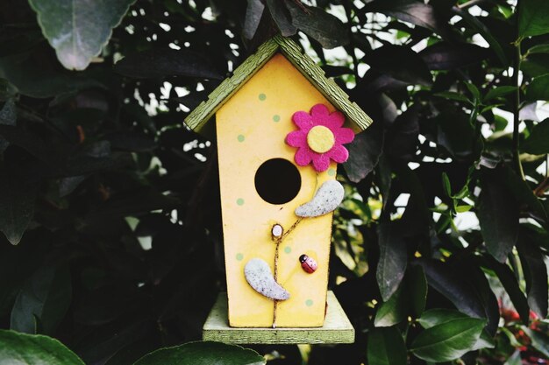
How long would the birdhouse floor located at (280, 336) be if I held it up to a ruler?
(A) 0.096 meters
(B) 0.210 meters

(A) 0.096 meters

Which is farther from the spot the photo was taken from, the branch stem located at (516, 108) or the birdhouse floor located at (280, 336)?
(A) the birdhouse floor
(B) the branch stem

(B) the branch stem

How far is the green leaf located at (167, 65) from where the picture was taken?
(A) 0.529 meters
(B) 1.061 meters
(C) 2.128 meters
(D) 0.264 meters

(A) 0.529 meters

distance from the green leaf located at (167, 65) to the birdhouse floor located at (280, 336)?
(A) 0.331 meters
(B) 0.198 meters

(B) 0.198 meters

